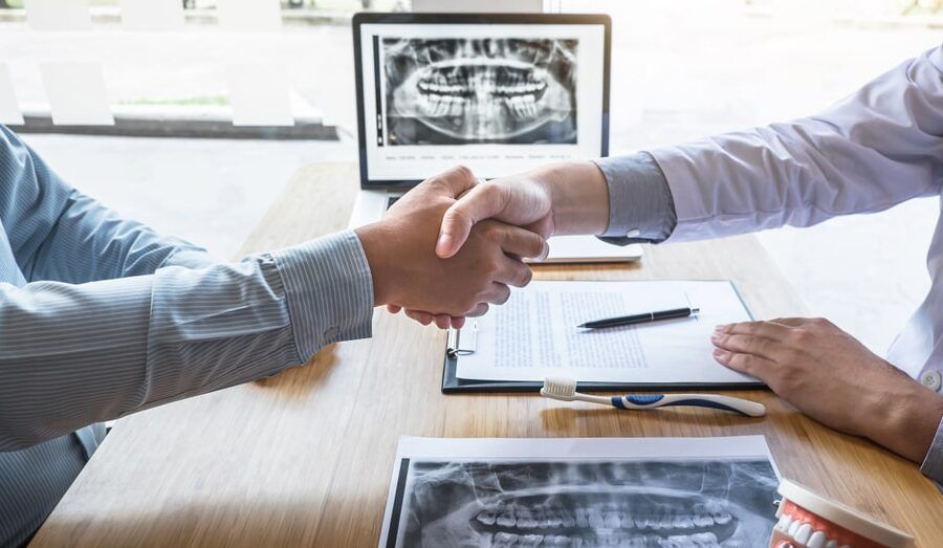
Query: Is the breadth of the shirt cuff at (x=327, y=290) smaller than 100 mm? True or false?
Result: True.
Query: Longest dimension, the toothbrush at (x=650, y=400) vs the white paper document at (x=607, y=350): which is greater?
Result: The white paper document.
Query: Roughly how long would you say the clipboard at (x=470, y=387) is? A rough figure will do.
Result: ~297 mm.
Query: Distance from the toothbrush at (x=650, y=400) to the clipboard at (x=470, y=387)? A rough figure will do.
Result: ~160 mm.
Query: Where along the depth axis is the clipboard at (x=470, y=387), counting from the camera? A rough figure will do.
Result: ~1020 mm.
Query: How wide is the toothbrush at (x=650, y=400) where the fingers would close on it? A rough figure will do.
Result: ~11 mm.
